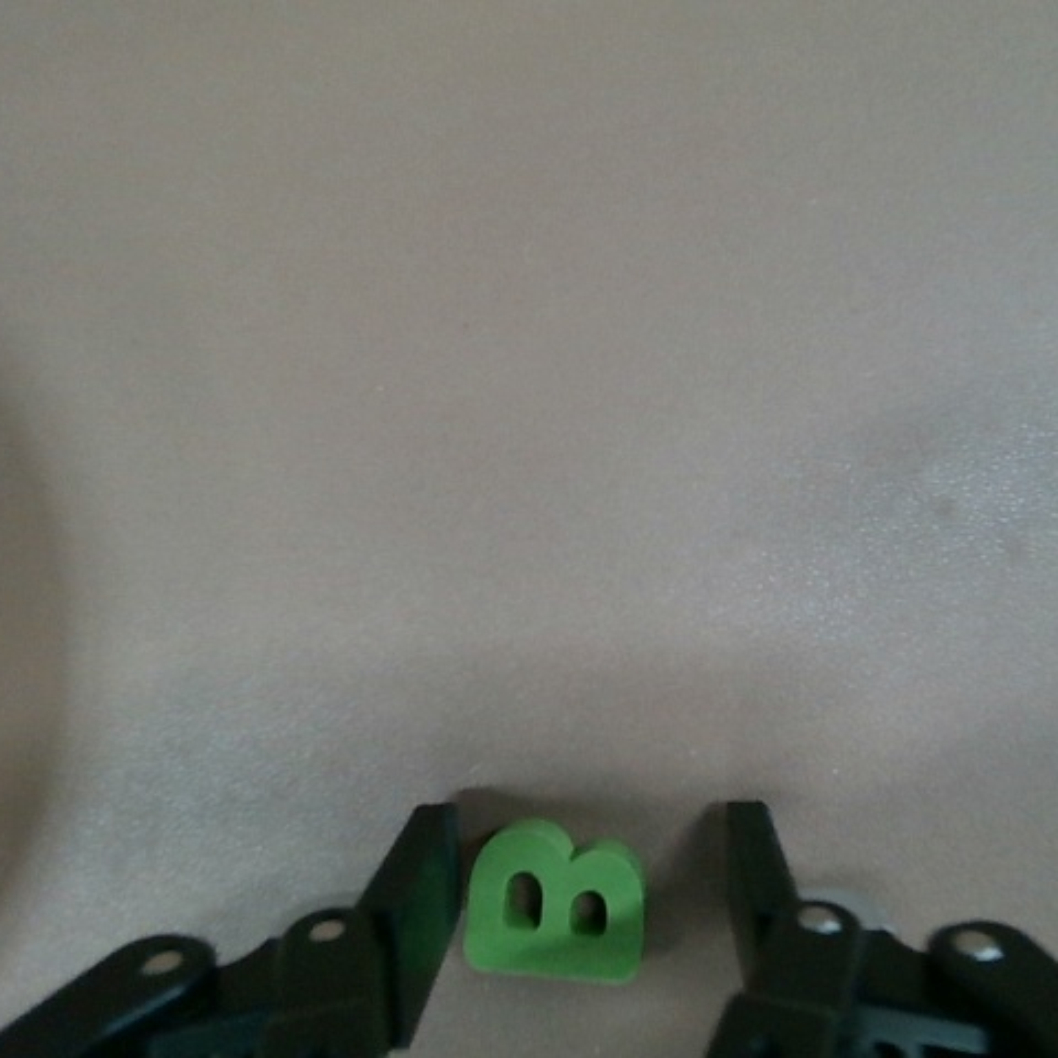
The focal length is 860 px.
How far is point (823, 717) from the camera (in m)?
0.160
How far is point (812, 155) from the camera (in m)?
0.176
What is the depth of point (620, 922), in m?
0.150
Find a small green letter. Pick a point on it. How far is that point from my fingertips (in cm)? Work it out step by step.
Where the fingertips would meet: pixel (588, 843), depth: about 16.4 cm
Small green letter: pixel (554, 909), depth: about 15.2 cm
Ahead = object depth - fingertip depth = 15.2 - 16.4 = -1.2 cm
Right of the fingertips: about -0.5 cm
Down from the fingertips: about 0.7 cm
Straight-line distance = sqrt(ahead^2 + right^2 + down^2) = sqrt((-1.2)^2 + (-0.5)^2 + 0.7^2) = 1.5 cm
